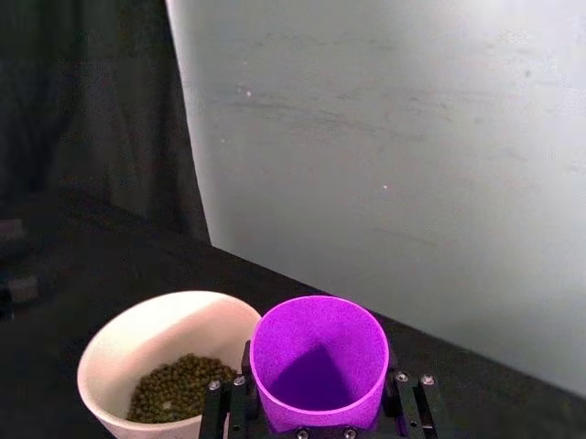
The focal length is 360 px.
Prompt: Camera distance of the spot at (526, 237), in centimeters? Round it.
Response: Roughly 57 cm

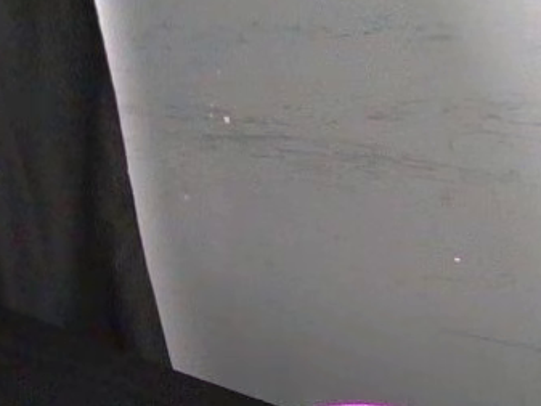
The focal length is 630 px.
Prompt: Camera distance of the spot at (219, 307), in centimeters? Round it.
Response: Roughly 93 cm

